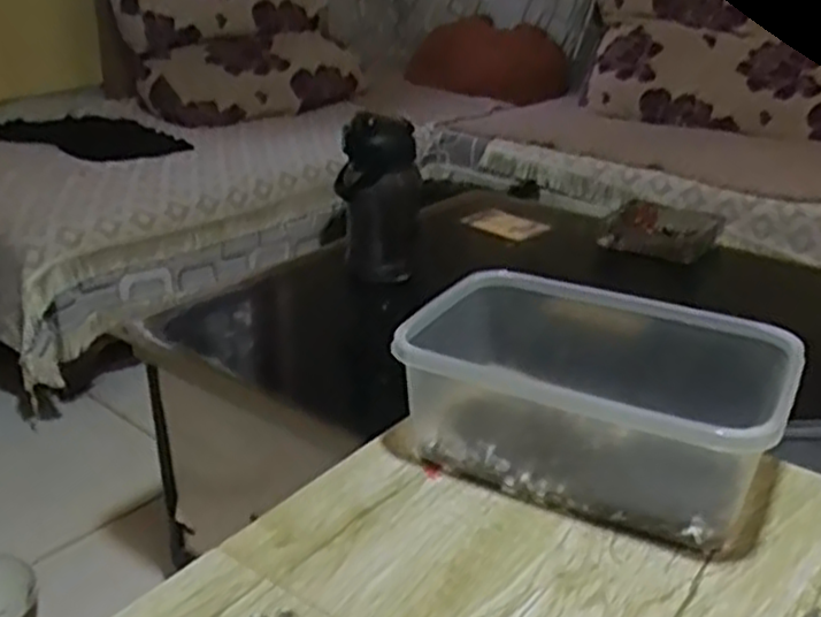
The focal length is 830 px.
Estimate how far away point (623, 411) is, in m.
0.536
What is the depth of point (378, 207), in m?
1.058
